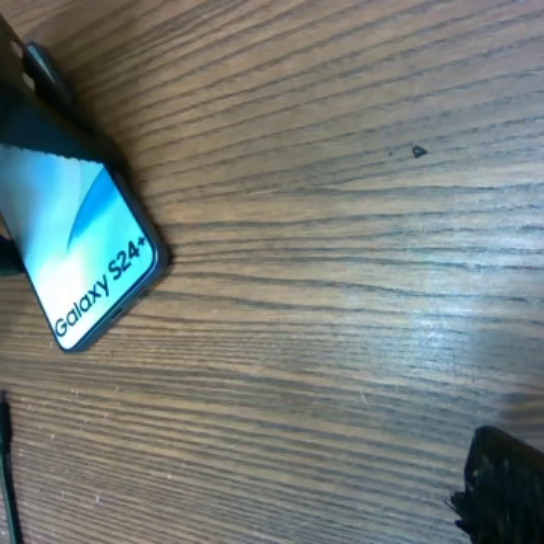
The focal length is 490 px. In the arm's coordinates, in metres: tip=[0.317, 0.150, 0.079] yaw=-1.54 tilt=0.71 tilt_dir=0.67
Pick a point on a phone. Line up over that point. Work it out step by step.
Phone: at (79, 225)
Going straight down, the gripper lands at: (346, 397)
Offset right in the image: about -0.123 m
Offset up in the image: about 0.072 m
Image right, in the arm's axes = (cos(yaw), sin(yaw)) = (cos(-1.54), sin(-1.54)) = (0.031, -1.000)
Image up, in the arm's axes = (-sin(yaw), cos(yaw)) = (1.000, 0.031)
Move = offset right * image right + offset up * image up = -0.123 * (0.031, -1.000) + 0.072 * (1.000, 0.031) = (0.068, 0.125) m
New position = tip + move = (0.317, 0.150) + (0.068, 0.125) = (0.385, 0.275) m
Distance to move = sqrt(0.068^2 + 0.125^2) = 0.142 m
Lined up before the move (within 0.02 m)? 0.142 >= 0.02, so no
